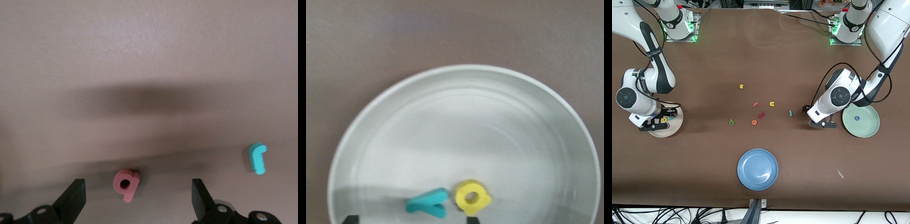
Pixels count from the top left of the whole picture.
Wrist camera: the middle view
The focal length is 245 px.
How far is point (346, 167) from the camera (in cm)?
17.6
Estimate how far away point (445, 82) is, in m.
0.168
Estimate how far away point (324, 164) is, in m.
0.194
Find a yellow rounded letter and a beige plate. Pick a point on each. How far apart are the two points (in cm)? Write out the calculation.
Yellow rounded letter: at (471, 197), depth: about 19.8 cm
Beige plate: at (529, 131), depth: about 18.4 cm
Difference in the image plane: about 6.8 cm
Depth difference = 19.8 - 18.4 = 1.4 cm
Straight-line distance = sqrt(difference in the image plane^2 + depth difference^2) = sqrt(6.8^2 + 1.4^2) = 6.9 cm
